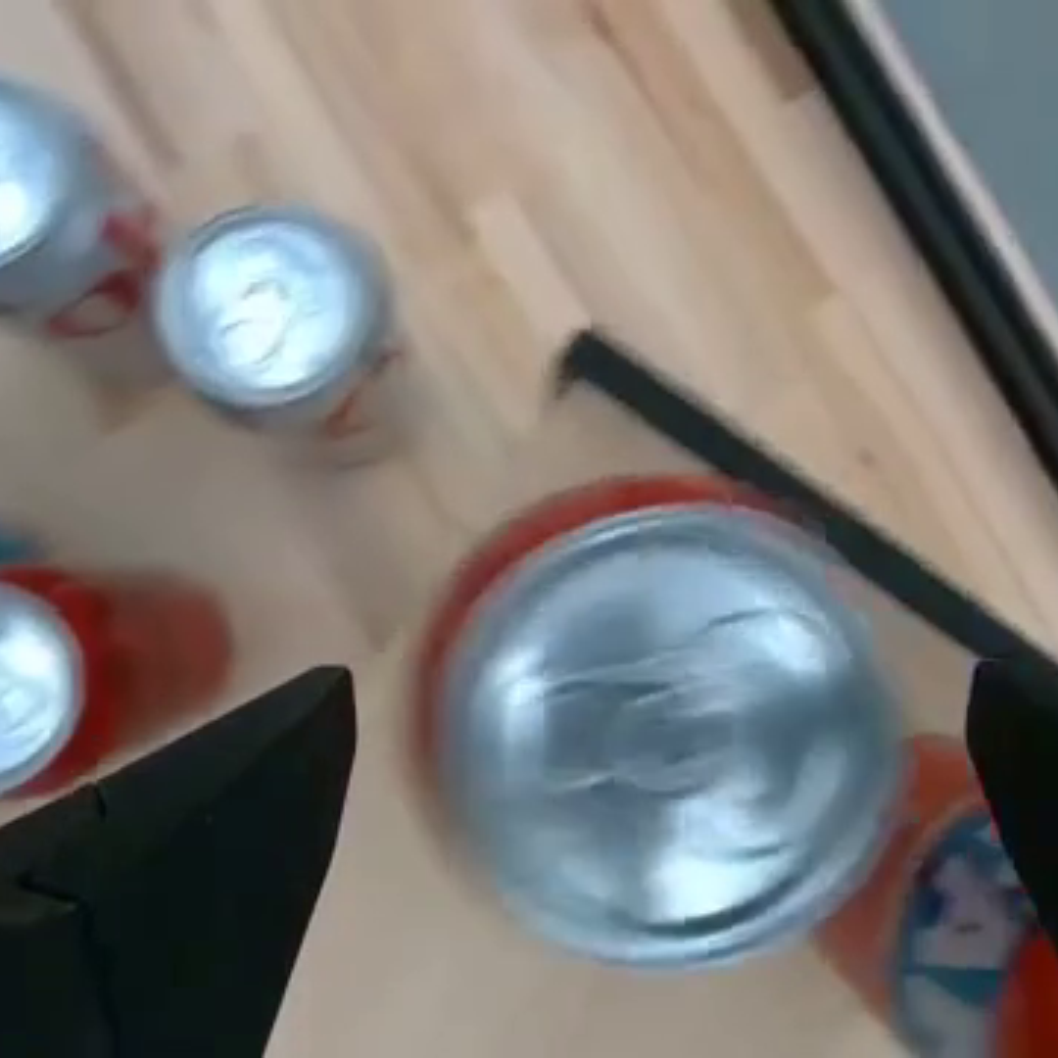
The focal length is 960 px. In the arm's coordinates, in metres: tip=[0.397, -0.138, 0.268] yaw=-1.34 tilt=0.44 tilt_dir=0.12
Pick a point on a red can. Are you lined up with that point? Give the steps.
Red can: pixel (45, 662)
Spot straight below the gripper: (670, 694)
Gap right in the picture ≈ -0.141 m
Gap up in the picture ≈ -0.004 m
Picture right, in the arm's axes = (cos(yaw), sin(yaw)) = (cos(-1.34), sin(-1.34)) = (0.229, -0.973)
Picture up, in the arm's axes = (-sin(yaw), cos(yaw)) = (0.973, 0.229)
Move = gap right × picture right + gap up × picture up = -0.141 × (0.229, -0.973) + (-0.004) × (0.973, 0.229) = (-0.036, 0.136) m
New position = tip + move = (0.397, -0.138) + (-0.036, 0.136) = (0.361, -0.002) m
Distance to move = √((-0.036)² + 0.136²) = 0.141 m
Lined up (within 0.02 m)? 0.141 ≥ 0.02, so no
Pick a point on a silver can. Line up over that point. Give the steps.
Silver can: pixel (7, 216)
Spot straight below the gripper: (670, 694)
Gap right in the picture ≈ -0.154 m
Gap up in the picture ≈ 0.112 m
Picture right, in the arm's axes = (cos(yaw), sin(yaw)) = (cos(-1.34), sin(-1.34)) = (0.229, -0.973)
Picture up, in the arm's axes = (-sin(yaw), cos(yaw)) = (0.973, 0.229)
Move = gap right × picture right + gap up × picture up = -0.154 × (0.229, -0.973) + 0.112 × (0.973, 0.229) = (0.074, 0.175) m
New position = tip + move = (0.397, -0.138) + (0.074, 0.175) = (0.471, 0.037) m
Distance to move = √(0.074² + 0.175²) = 0.190 m
Lined up already (within 0.02 m)? 0.190 ≥ 0.02, so no
